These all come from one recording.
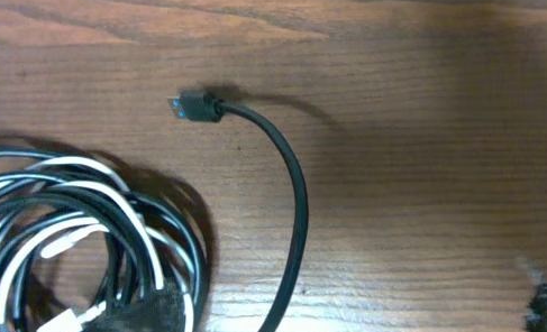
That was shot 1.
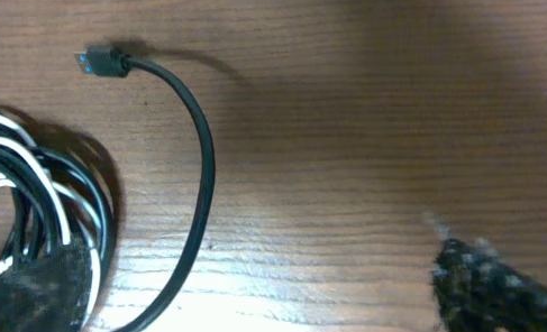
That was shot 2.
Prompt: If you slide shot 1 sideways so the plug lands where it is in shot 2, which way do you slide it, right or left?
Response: left

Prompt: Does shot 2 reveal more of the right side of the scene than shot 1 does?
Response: yes

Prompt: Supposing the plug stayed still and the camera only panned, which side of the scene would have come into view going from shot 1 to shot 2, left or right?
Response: right

